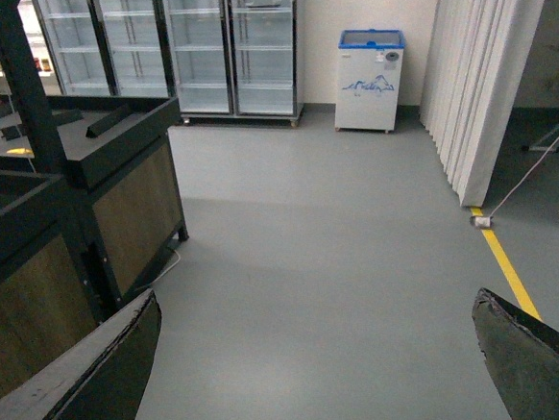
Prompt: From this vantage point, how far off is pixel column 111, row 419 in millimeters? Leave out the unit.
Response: 77

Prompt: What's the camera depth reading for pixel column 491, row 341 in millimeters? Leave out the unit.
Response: 92

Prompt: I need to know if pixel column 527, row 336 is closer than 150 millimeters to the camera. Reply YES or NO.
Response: YES.

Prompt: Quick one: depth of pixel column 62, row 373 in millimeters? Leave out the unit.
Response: 69

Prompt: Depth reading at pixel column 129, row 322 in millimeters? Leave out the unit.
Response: 83

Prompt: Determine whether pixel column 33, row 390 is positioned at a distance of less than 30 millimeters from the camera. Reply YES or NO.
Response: NO.

